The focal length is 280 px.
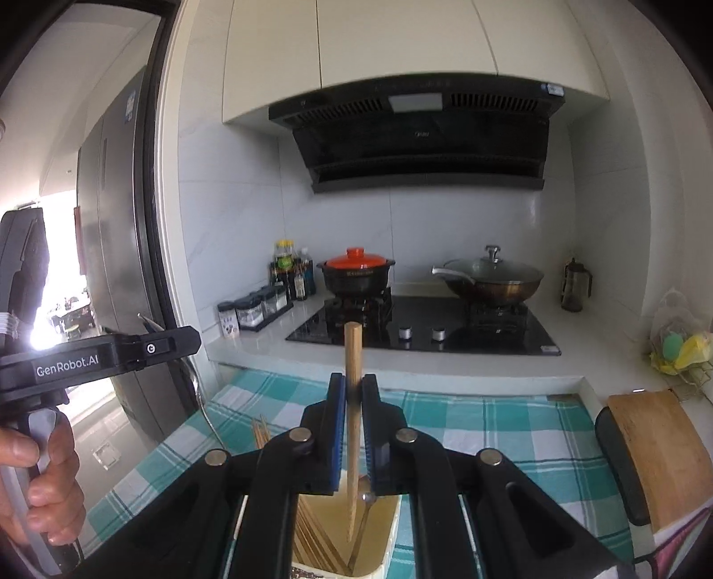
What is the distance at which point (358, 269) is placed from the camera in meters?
0.767

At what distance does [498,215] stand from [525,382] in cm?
66.9

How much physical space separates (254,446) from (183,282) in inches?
19.08

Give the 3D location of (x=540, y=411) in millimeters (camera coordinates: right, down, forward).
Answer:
(387, 212, 433)

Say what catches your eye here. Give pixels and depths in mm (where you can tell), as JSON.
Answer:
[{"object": "wooden board", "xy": [659, 450]}, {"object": "wooden chopstick", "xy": [354, 356], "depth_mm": 122}]

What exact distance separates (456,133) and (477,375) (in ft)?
2.349

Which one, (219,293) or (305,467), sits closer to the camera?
(305,467)

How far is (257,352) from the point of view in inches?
27.27

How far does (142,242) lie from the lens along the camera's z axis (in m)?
0.604

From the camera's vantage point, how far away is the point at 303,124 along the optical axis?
73.9 cm

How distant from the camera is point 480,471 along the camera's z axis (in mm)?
61

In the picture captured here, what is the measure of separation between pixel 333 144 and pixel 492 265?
64.5 cm

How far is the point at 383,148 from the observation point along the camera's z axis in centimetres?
79.8

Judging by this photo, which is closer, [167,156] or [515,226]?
[167,156]

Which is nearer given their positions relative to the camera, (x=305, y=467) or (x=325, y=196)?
(x=305, y=467)

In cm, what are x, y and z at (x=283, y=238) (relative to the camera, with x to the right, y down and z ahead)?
(-29.8, -30.4, 115.3)

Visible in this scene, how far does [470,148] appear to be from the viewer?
712mm

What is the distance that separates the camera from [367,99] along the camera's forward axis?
0.592 metres
